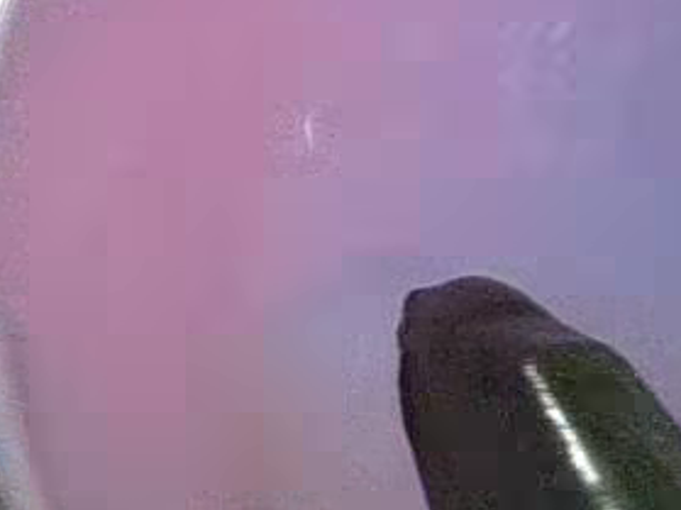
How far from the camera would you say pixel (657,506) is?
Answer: Estimated at 6.6 cm.
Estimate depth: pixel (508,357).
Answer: 8.0 cm.
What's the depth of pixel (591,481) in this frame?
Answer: 6.8 cm from the camera.
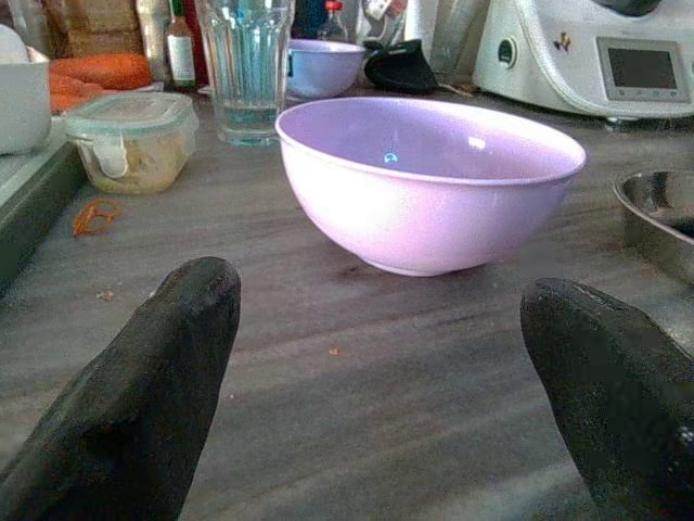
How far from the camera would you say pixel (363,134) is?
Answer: Estimated at 25.1 cm.
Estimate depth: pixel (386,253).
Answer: 18.5 cm.
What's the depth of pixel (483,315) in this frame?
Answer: 19.1 cm from the camera.
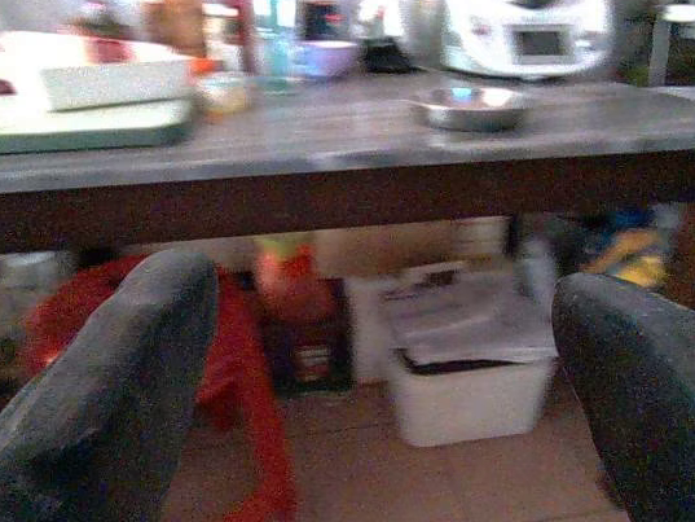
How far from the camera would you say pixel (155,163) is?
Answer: Estimated at 52.0 cm.
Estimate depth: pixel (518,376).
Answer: 103.4 cm.
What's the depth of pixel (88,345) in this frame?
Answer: 6.9 cm from the camera.
